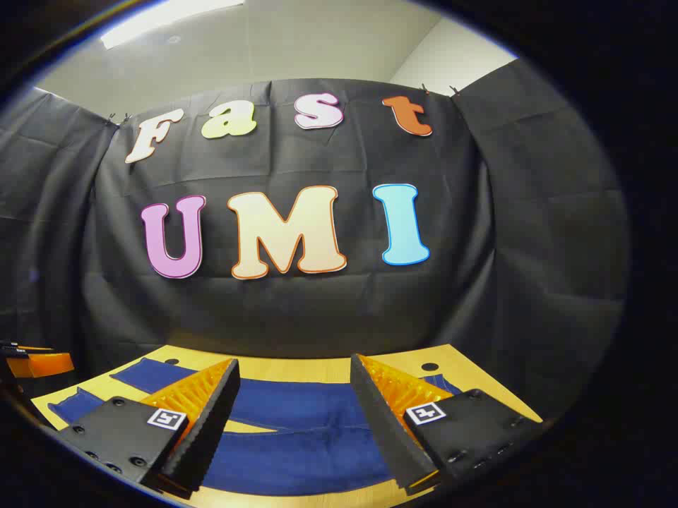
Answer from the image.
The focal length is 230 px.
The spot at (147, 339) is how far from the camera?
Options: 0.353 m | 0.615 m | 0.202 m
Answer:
0.615 m
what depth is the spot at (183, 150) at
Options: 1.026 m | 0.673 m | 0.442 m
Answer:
0.673 m
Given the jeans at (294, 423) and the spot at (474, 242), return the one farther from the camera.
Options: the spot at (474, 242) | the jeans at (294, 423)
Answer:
the spot at (474, 242)
